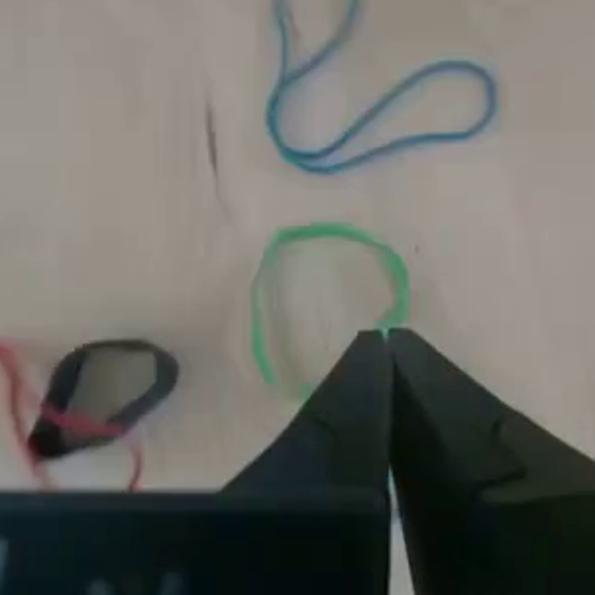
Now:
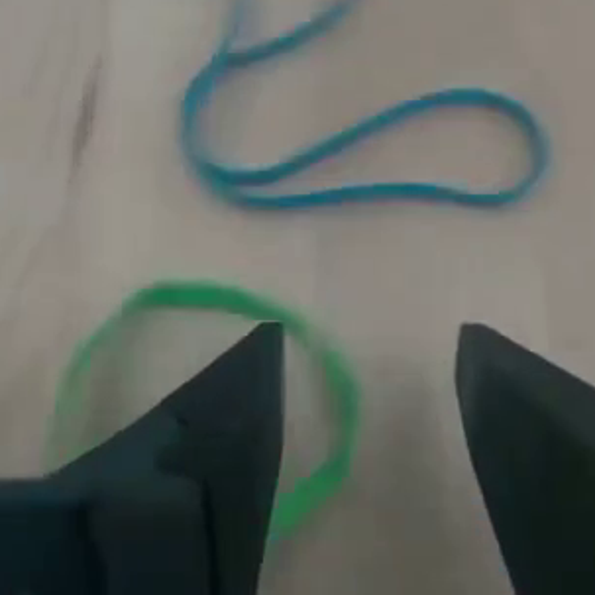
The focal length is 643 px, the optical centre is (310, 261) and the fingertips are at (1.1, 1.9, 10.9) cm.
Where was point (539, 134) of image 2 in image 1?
[492, 83]
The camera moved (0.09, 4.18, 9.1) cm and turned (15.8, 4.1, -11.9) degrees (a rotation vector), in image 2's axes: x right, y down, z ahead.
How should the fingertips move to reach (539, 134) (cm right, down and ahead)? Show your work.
Match in image 1: (492, 83)
Lens distortion: small
Corrected for the turn = (492, 83) rotated by (-15.8, -4.1, 11.9) degrees = (452, 299)
Shift in y = 299 − 134 = 165 px
Pixels from centre = 299 − 261 = 38 px
Depth = (focal length × move down − pixels from centre × move ahead) / shift = (643 × 4.18 − 38 × 9.1) / 165 = (2687.74 − 345.8) / 165 = 2341.94 / 165 = 14.2 cm
Right of the camera = (x − centre x) × depth / focal length = (539 − 310) × 14.2 / 643 = 5.1 cm
Down from the camera = (y − centre y) × depth / focal length = (134 − 261) × 14.2 / 643 = -2.8 cm
From the fingertips = (right, down, depth) − fingertips = (5.1, -2.8, 14.2) − (1.1, 1.9, 10.9) = (4.0, -4.7, 3.3) cm
Would closing now pinch that exact spot? no
